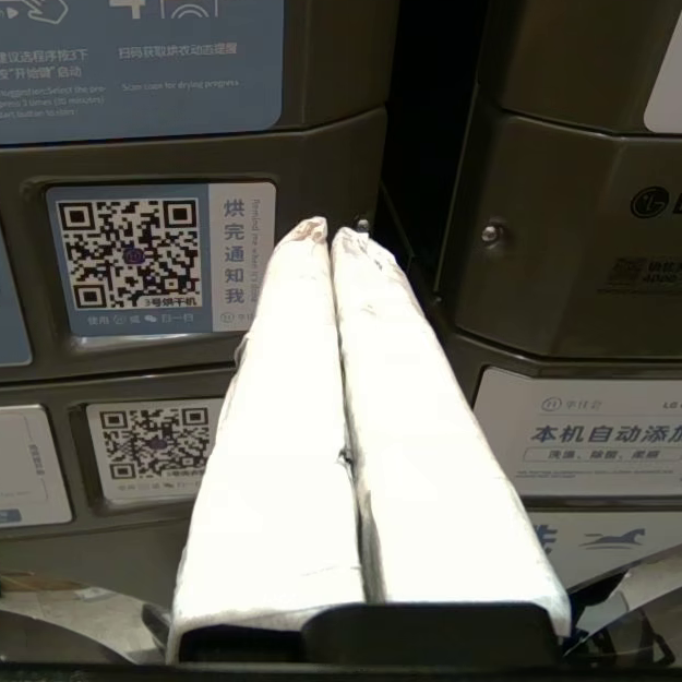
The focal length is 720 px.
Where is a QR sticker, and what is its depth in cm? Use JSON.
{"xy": [129, 238], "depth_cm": 32.3}
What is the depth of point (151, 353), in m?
0.365
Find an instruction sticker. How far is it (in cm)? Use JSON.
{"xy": [595, 438], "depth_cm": 42.7}
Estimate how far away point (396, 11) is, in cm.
31.3
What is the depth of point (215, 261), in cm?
33.6
